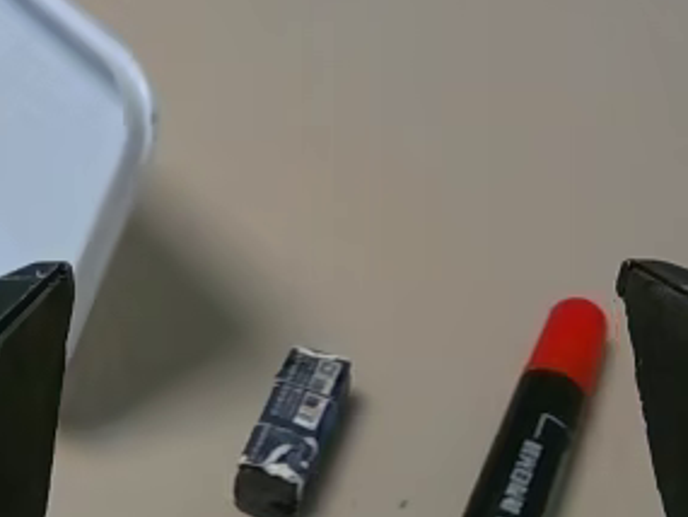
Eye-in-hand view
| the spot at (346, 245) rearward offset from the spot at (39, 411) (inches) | 7.2 |
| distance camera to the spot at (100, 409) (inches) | 9.5 |
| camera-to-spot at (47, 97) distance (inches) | 8.5 |
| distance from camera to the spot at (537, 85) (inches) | 13.7 |
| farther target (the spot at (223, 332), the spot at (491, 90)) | spot at (491, 90) |
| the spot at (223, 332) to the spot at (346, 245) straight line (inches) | 1.9 |
